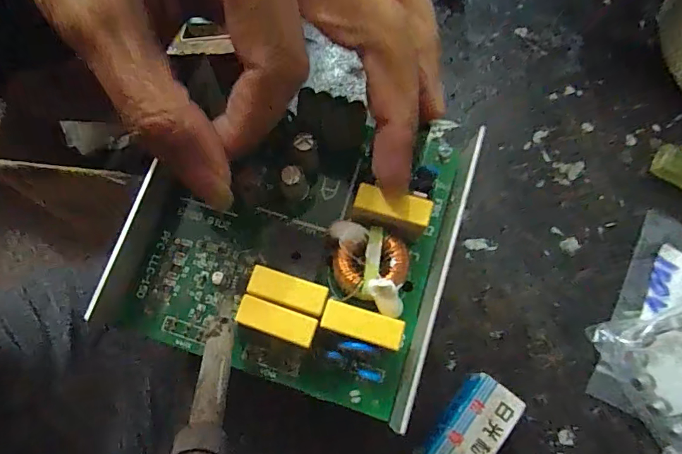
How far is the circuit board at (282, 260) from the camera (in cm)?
16.4
